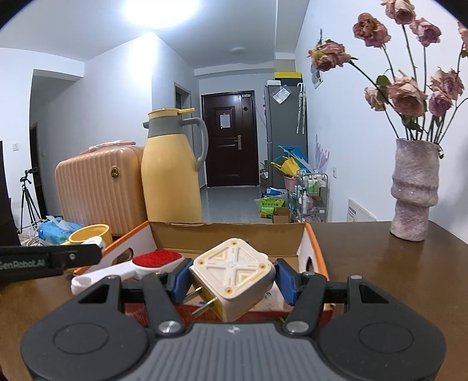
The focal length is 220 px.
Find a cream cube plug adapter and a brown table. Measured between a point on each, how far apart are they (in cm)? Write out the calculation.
Cream cube plug adapter: pixel (232, 274), depth ≈ 11.6 cm
Brown table: pixel (380, 264), depth ≈ 34.0 cm
Difference across the image ≈ 28.8 cm
Depth difference = 34.0 − 11.6 = 22.4 cm
Straight-line distance = √(difference across the image² + depth difference²) = √(28.8² + 22.4²) = 36.5 cm
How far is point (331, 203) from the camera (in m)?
1.83
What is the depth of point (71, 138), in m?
2.67
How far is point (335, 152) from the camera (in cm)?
162.4
